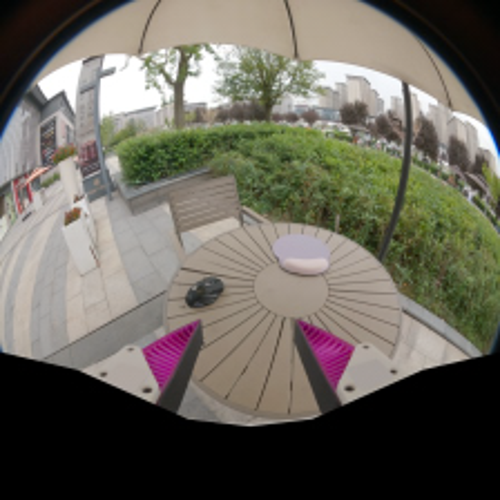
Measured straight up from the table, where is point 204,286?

About 3.9 cm

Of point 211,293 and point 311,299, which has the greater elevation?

Point 211,293

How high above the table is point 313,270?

About 1.6 cm

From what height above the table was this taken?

About 46.9 cm

